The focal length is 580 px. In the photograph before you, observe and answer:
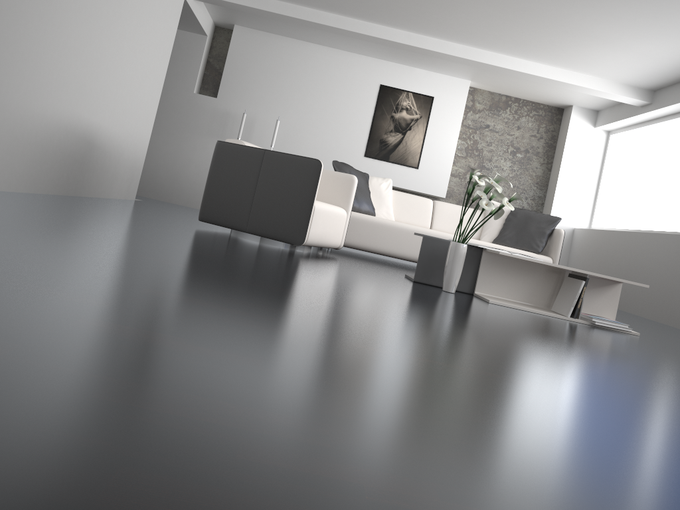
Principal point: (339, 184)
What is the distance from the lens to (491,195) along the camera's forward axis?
3685 millimetres

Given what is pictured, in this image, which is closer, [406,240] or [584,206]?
[406,240]

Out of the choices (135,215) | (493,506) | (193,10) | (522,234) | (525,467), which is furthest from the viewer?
(193,10)

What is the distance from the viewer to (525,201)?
8158 millimetres

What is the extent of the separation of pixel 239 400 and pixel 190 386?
0.26 feet

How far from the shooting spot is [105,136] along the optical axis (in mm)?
5026

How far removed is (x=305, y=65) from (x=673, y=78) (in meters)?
4.32

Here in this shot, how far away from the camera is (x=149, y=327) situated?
116 centimetres

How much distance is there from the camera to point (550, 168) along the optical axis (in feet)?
26.9

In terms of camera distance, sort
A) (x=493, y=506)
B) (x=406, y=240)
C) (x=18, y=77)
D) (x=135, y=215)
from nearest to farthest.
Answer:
(x=493, y=506)
(x=18, y=77)
(x=135, y=215)
(x=406, y=240)

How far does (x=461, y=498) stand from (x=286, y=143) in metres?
7.16

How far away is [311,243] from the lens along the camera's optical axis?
410 centimetres

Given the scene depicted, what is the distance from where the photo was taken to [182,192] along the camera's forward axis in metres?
7.66

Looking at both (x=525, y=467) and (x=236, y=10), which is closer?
(x=525, y=467)

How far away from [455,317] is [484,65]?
4764 mm

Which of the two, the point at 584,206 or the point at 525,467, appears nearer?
the point at 525,467

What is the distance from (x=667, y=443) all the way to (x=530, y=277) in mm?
2706

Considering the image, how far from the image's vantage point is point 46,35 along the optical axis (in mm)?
3670

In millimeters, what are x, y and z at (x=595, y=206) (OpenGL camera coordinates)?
(3440, -297, -7878)

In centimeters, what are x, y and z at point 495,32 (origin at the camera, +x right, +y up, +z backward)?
(159, 156, -597)

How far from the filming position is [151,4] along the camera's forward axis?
5.40 metres

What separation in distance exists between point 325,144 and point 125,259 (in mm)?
5876

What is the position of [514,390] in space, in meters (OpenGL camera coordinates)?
(0.40, -0.47, -1.34)
